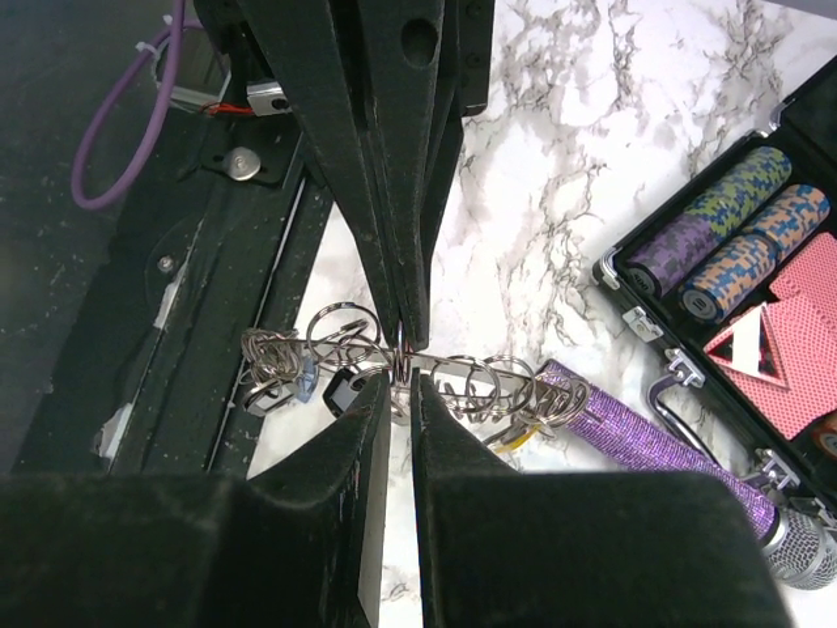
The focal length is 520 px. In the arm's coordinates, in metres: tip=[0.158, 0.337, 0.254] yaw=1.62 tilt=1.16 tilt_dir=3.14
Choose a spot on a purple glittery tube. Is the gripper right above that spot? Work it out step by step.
Purple glittery tube: at (608, 424)
Going straight down, the gripper lands at: (376, 435)
Gap right in the picture ≈ 0.161 m
Gap up in the picture ≈ 0.004 m
Picture right, in the arm's axes = (cos(yaw), sin(yaw)) = (cos(1.62), sin(1.62)) = (-0.049, 0.999)
Picture up, in the arm's axes = (-sin(yaw), cos(yaw)) = (-0.999, -0.049)
Move = gap right × picture right + gap up × picture up = 0.161 × (-0.049, 0.999) + 0.004 × (-0.999, -0.049) = (-0.012, 0.161) m
Target = tip + move = (0.158, 0.337) + (-0.012, 0.161) = (0.146, 0.498) m
Length of the move = √((-0.012)² + 0.161²) = 0.161 m
Lined up (within 0.02 m)? 0.161 ≥ 0.02, so no
